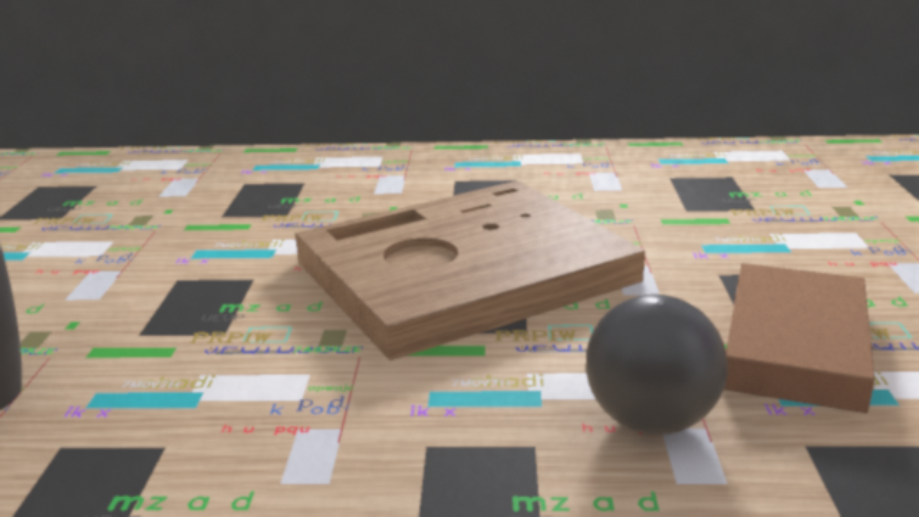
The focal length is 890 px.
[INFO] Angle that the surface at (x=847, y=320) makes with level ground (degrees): 0°
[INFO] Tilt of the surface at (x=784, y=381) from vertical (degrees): 0°
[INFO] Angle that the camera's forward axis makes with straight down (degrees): 64°
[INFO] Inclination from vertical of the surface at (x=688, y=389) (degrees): 11°
